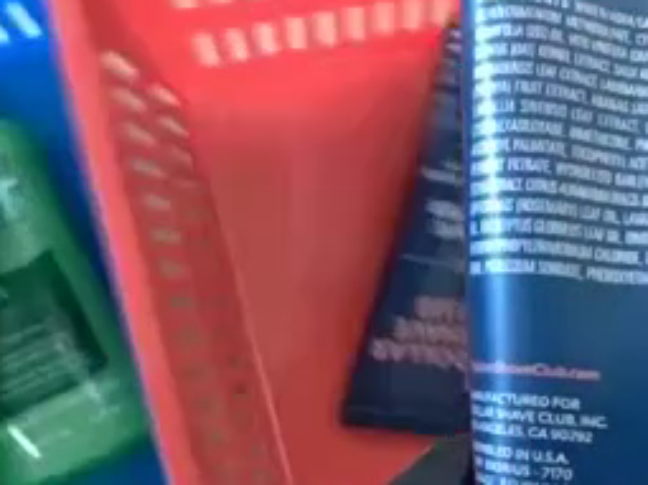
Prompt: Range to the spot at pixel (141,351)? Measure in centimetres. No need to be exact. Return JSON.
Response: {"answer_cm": 18}

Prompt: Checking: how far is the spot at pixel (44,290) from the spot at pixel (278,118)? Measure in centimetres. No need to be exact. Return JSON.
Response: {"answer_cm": 8}

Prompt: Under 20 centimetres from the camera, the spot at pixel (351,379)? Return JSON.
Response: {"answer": false}

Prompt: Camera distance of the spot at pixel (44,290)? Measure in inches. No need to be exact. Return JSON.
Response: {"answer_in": 9}

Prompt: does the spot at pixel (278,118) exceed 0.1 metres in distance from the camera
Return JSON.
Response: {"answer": true}

